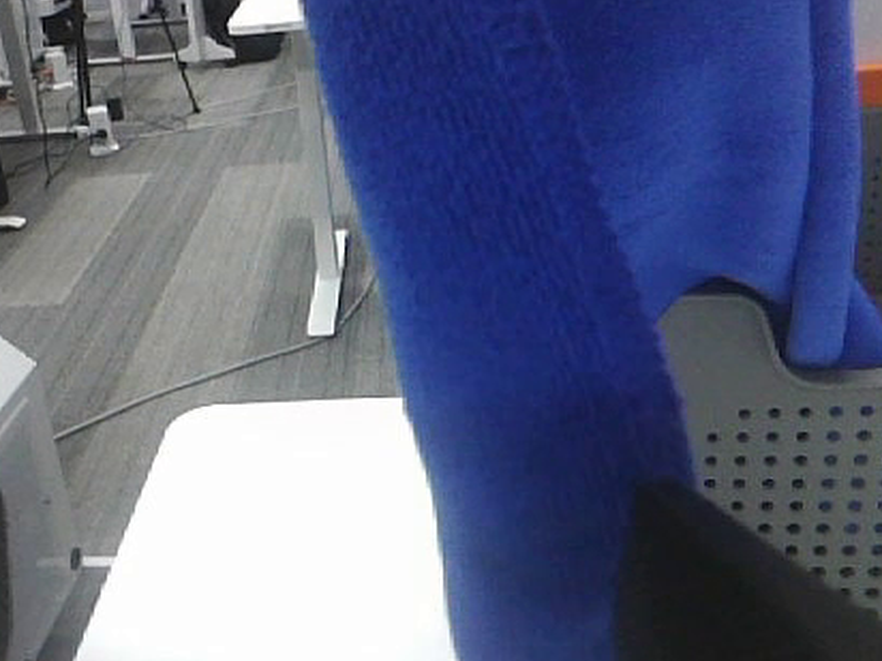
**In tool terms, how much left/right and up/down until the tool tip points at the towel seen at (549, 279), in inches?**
Needs 1.0 inches to the right and 1.2 inches up to point at the towel.

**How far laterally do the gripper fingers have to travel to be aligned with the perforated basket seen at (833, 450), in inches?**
7.0 inches to the right to line up with the perforated basket.

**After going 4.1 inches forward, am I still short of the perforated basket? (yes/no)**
yes

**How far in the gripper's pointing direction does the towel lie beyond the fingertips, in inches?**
0.4 inches ahead.

